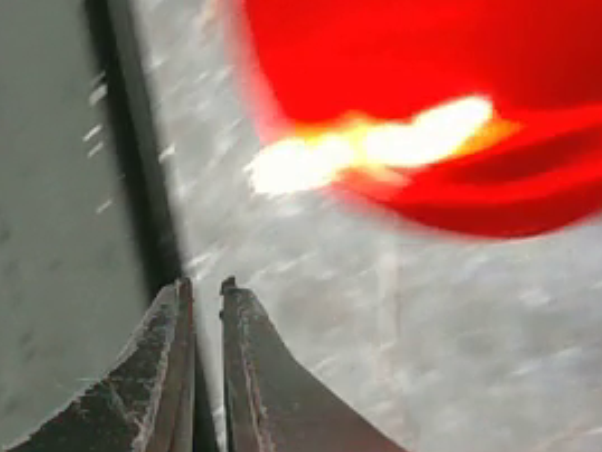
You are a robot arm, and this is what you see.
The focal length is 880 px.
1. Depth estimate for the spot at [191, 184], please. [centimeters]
28.5 centimeters
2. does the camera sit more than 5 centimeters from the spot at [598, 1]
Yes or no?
yes
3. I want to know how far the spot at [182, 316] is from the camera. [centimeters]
13.9 centimeters
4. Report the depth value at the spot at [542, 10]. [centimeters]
9.7 centimeters
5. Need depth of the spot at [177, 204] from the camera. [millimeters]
291 millimeters
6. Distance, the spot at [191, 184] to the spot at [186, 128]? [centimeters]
1.9 centimeters
